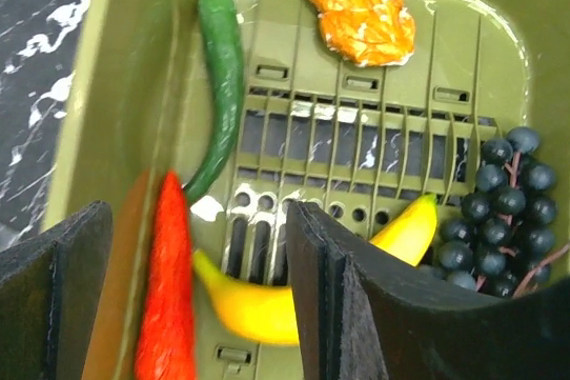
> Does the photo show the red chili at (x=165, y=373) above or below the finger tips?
The red chili at (x=165, y=373) appears below the finger tips in the photo.
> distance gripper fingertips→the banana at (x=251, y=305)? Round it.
It's 14 cm.
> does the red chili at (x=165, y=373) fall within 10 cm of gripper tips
No.
